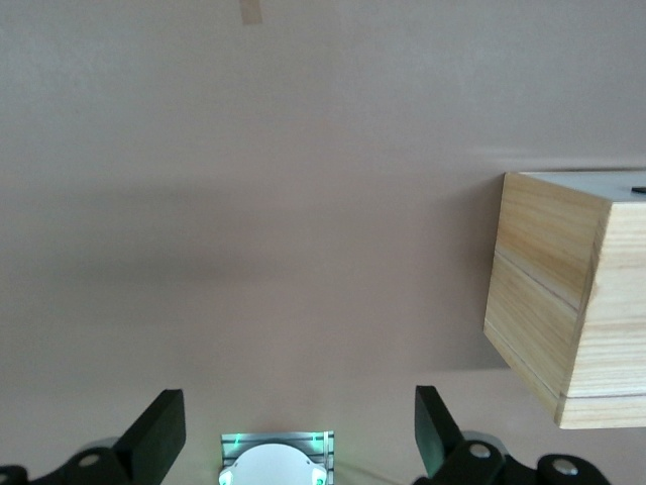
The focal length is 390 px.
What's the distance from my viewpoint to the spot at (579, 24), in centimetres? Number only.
48.6

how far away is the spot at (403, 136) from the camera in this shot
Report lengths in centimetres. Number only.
52.1

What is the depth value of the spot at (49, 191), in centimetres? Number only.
52.2

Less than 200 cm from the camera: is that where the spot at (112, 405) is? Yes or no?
Yes

